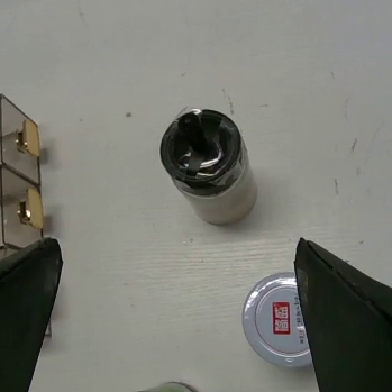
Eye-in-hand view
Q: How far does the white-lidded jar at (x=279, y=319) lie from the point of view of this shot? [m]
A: It's roughly 0.287 m from the lens.
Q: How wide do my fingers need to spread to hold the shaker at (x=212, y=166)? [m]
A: 0.058 m
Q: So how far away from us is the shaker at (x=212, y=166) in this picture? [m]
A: Maybe 0.315 m.
